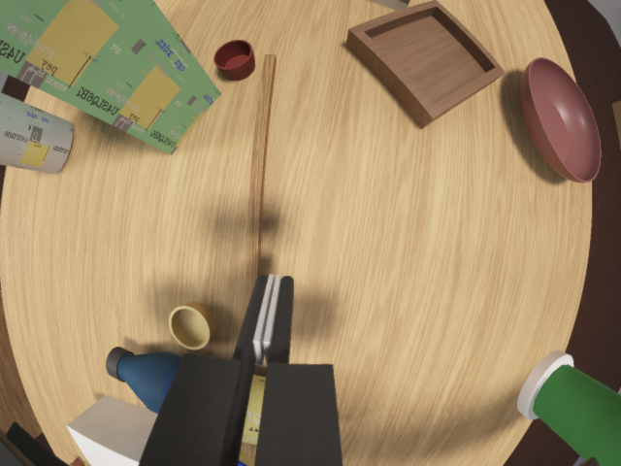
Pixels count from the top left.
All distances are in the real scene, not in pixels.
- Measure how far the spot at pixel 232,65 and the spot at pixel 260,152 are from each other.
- 91 millimetres
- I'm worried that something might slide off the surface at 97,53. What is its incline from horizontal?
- 90°
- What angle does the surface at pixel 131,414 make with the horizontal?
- 90°
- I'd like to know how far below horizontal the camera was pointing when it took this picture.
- 88°
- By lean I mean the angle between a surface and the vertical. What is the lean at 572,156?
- 55°
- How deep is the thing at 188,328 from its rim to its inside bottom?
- 12 millimetres
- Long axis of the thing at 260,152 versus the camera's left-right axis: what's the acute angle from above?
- 87°
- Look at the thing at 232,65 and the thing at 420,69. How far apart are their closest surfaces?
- 77 millimetres
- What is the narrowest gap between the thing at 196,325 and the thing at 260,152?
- 27 millimetres
